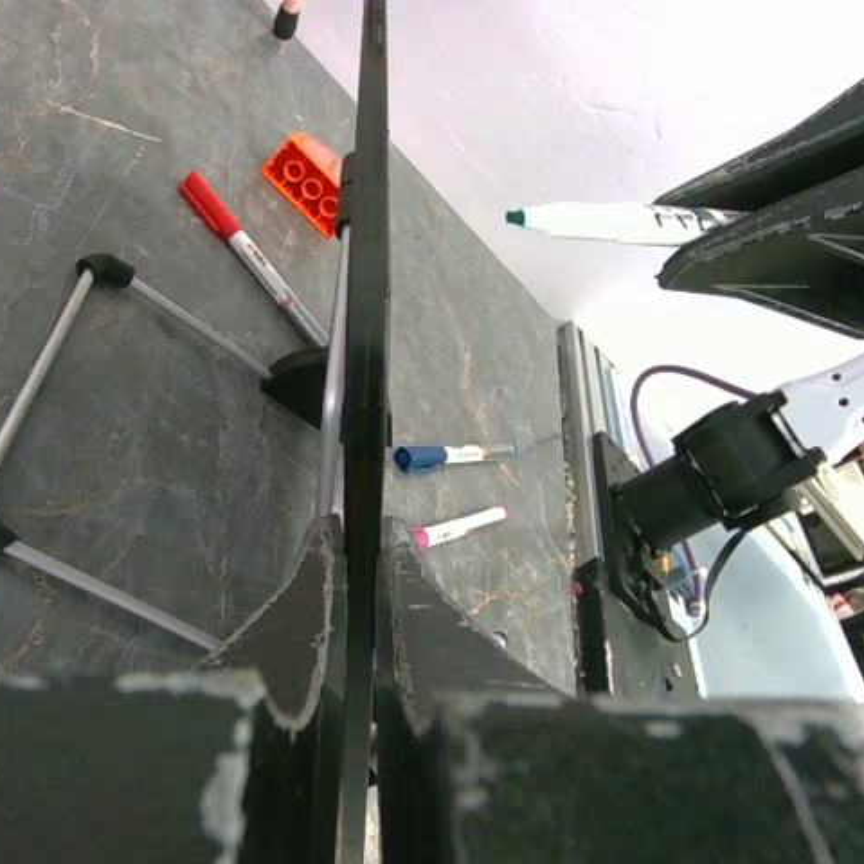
The orange half-round block is located 40.2 cm from the end effector's fingertips.
The Euclidean distance from the gripper fingertips to the white marker at column 434, row 535 is 26.5 cm.
